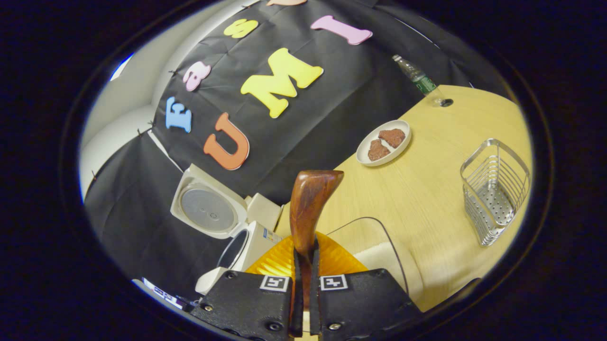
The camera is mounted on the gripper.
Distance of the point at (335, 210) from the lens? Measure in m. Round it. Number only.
0.41
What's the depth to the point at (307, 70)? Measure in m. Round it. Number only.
0.54
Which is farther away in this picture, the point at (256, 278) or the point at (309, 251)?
point at (309, 251)
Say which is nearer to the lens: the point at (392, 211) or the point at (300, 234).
point at (300, 234)
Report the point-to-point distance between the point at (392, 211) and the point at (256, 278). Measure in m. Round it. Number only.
0.28
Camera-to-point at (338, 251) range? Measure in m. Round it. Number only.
0.10
